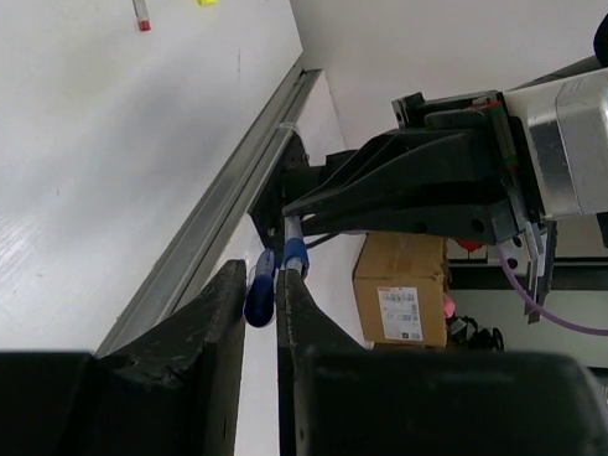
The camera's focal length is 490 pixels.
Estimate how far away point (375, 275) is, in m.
0.948
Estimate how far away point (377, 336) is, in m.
1.011
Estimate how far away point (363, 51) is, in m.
0.812
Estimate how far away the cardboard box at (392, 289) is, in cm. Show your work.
True size: about 17.3 cm
Opposite edges: (354, 289), (445, 289)
Apparent size = 445 - 354 = 91 px
Depth = focal length * true size / apparent size = 490 * 17.3 / 91 = 93.2 cm
